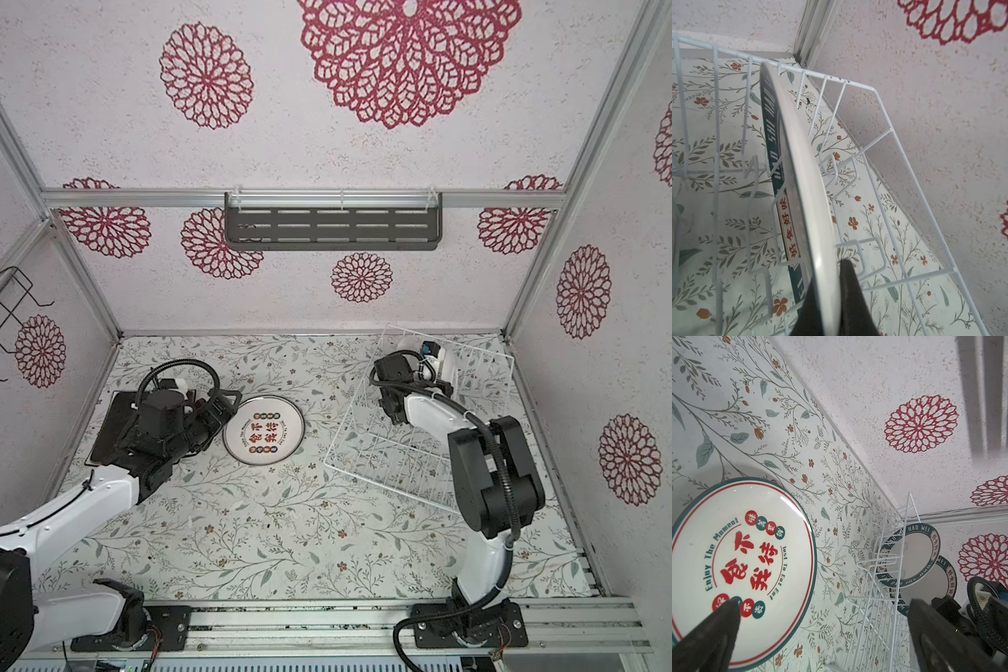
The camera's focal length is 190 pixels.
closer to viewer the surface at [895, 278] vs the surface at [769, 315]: the surface at [769, 315]
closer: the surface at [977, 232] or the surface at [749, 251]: the surface at [749, 251]
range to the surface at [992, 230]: 31.9cm
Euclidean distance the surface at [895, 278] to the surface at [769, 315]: 17.0cm
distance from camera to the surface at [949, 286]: 31.0cm
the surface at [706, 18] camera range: 28.5cm
